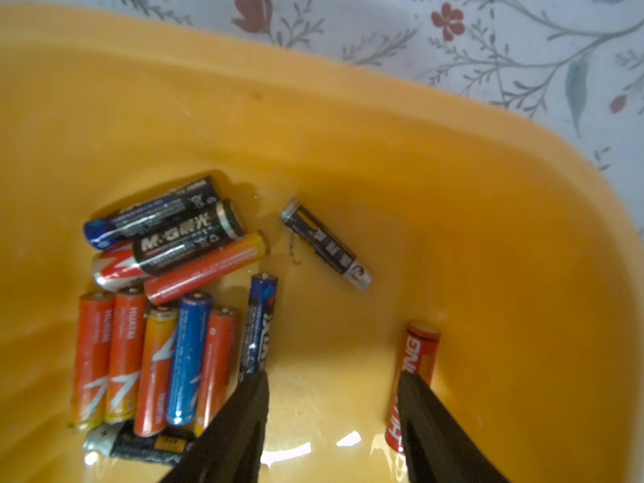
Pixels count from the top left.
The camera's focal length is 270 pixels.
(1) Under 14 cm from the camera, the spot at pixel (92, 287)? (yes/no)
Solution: yes
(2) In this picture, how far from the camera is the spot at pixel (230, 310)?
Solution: 10.4 cm
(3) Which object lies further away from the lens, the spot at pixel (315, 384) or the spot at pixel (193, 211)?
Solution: the spot at pixel (315, 384)
